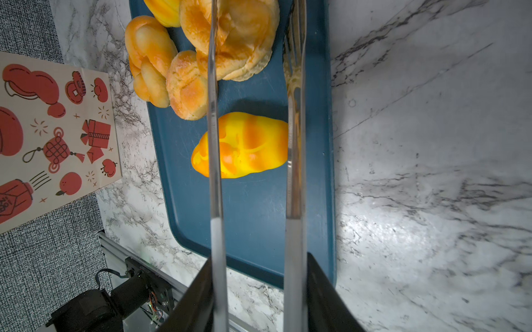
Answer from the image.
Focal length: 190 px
If the round bun near (185, 81) were shoved to the right across the picture, would it head toward the edge or the middle?
Options: the middle | the edge
the middle
Compared with the spot now at the image centre, does the round bun near (185, 81) slip out of the picture later or earlier when the camera turns right?
Options: later | earlier
earlier
